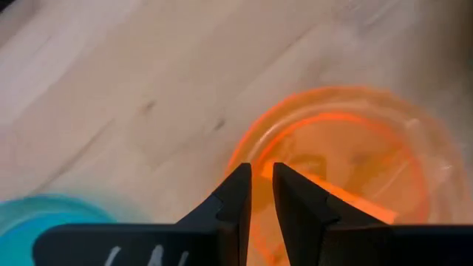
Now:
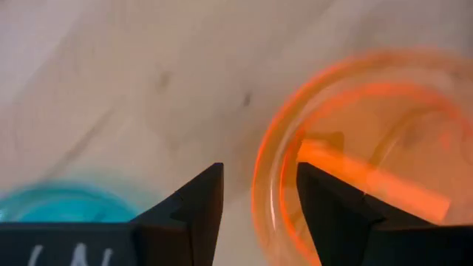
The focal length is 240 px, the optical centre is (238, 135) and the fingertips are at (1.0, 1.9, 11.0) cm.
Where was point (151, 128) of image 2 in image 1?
[136, 148]
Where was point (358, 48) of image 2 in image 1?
[313, 82]
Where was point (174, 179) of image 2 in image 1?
[156, 196]
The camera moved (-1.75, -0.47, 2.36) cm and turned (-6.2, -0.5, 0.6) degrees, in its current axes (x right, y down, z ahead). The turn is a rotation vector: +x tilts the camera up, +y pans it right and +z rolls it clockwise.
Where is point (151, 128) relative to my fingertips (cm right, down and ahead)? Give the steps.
Same point in image 1: (136, 148)
Lens distortion: small
Corrected for the turn = (136, 148) rotated by (6.2, 0.5, -0.6) degrees = (138, 123)
Shift in x = 138 - 151 = -13 px
Pixels from centre = 138 - 238 = -100 px
Depth = (focal length · move right - pixels from centre · move ahead) / shift = (240 · (-1.75) - (-100) · 2.36) / (-13) = (-420 - (-236)) / (-13) = -184 / (-13) = 14.2 cm
Right of the camera = (x - centre x) · depth / focal length = (151 - 238) · 14.2 / 240 = -5.1 cm
Down from the camera = (y - centre y) · depth / focal length = (128 - 135) · 14.2 / 240 = -0.4 cm
From the fingertips = (right, down, depth) - fingertips = (-5.1, -0.4, 14.2) - (1.0, 1.9, 11.0) = (-6.1, -2.3, 3.2) cm
Between the fingers? no
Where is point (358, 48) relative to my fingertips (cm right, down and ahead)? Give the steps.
Same point in image 1: (313, 82)
Lens distortion: small
Corrected for the turn = (313, 82) rotated by (6.2, 0.5, -0.6) degrees = (317, 53)
Shift in x = 317 - 358 = -41 px
Pixels from centre = 317 - 238 = 79 px
Depth = (focal length · move right - pixels from centre · move ahead) / shift = (240 · (-1.75) - 79 · 2.36) / (-41) = (-420 - 186.44) / (-41) = -606.44 / (-41) = 14.8 cm
Right of the camera = (x - centre x) · depth / focal length = (358 - 238) · 14.8 / 240 = 7.4 cm
Down from the camera = (y - centre y) · depth / focal length = (48 - 135) · 14.8 / 240 = -5.4 cm
From the fingertips = (right, down, depth) - fingertips = (7.4, -5.4, 14.8) - (1.0, 1.9, 11.0) = (6.4, -7.3, 3.8) cm
Between the fingers? no
